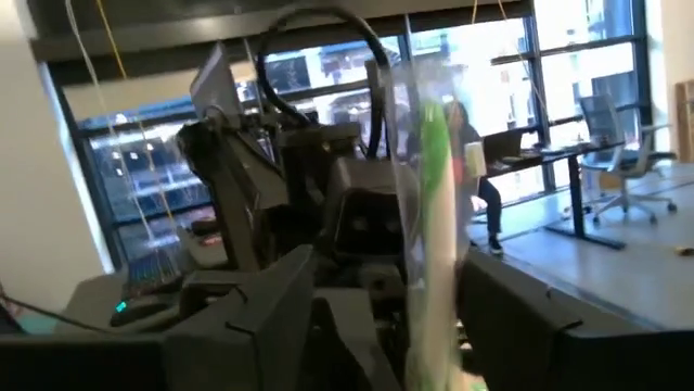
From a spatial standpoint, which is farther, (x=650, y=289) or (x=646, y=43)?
(x=646, y=43)

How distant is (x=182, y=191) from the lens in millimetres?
3385

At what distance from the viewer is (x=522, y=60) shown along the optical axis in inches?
151.39

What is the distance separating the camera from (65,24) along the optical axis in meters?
2.850

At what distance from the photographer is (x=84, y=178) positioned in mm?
3156

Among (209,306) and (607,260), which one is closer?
(209,306)

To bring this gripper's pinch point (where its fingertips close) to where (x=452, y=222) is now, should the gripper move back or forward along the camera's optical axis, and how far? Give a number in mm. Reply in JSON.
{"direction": "back", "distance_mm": 17}

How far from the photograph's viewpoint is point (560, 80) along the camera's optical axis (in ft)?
13.288

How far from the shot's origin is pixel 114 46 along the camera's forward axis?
9.564 ft

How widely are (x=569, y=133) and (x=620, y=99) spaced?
84.7 centimetres

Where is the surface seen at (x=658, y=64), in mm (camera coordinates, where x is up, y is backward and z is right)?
(1538, -4103, 3612)

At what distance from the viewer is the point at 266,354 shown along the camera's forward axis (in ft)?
0.206

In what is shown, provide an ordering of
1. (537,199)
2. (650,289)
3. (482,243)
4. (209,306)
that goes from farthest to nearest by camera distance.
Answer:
(537,199), (482,243), (650,289), (209,306)

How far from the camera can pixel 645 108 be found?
171.23 inches

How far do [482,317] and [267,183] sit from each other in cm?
30.9

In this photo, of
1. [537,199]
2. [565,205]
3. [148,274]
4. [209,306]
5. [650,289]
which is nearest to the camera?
[209,306]

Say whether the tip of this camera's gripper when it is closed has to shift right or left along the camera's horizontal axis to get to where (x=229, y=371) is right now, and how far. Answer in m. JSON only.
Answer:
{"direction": "left", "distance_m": 0.028}

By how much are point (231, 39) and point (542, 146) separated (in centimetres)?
285.6

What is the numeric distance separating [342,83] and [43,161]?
271.9 centimetres

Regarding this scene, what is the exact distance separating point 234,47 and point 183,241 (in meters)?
2.657

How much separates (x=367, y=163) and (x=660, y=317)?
234.0cm

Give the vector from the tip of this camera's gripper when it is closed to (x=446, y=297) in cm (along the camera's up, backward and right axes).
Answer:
(-0.9, 1.5, 1.4)

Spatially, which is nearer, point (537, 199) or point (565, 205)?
point (565, 205)

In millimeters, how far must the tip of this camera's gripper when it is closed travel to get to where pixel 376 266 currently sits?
89

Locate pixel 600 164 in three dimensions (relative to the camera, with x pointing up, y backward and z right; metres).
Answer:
(0.270, -3.113, 2.212)

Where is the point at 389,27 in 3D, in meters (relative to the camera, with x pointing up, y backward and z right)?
(1.633, -3.417, 0.356)

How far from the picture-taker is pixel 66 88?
9.860ft
